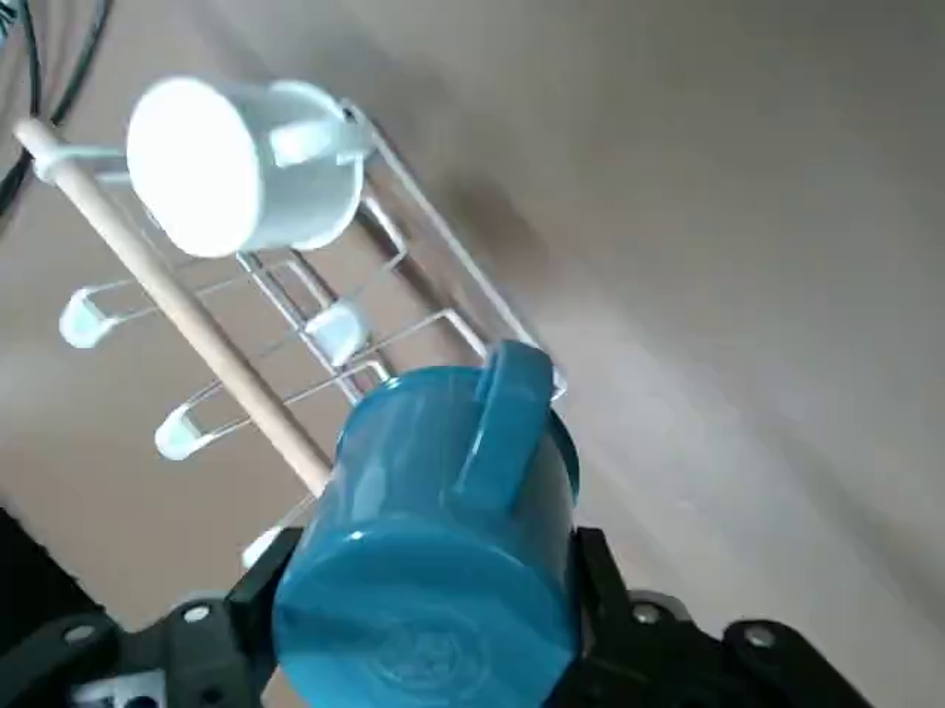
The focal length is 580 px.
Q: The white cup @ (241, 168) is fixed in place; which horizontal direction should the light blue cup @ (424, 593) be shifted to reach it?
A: Left
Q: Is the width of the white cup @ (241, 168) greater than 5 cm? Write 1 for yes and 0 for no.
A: 1
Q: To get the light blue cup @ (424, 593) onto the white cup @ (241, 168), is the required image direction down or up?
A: Up
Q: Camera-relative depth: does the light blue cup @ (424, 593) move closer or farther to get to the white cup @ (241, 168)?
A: Farther
